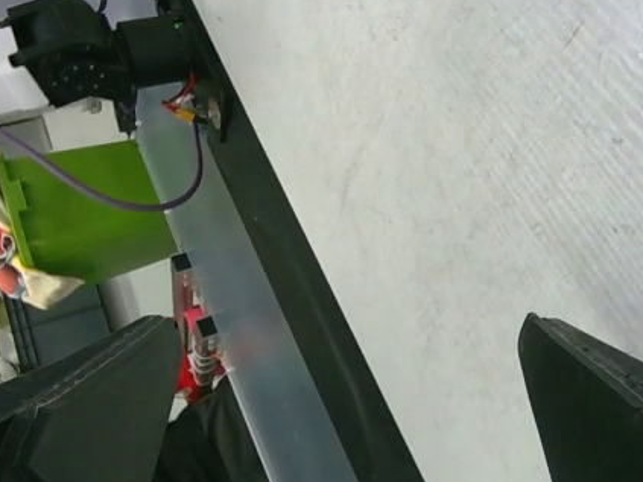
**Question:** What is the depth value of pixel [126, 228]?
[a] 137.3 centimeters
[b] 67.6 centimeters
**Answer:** a

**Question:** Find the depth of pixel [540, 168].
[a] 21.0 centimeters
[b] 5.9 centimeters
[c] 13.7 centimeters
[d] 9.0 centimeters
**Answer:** a

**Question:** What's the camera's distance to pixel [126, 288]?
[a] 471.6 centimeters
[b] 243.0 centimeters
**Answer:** b

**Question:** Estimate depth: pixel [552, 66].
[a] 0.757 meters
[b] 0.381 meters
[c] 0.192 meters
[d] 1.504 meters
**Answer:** c

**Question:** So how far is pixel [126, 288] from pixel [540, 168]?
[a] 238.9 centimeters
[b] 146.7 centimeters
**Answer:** a

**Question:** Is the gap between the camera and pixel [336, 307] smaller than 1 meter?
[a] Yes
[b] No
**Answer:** a

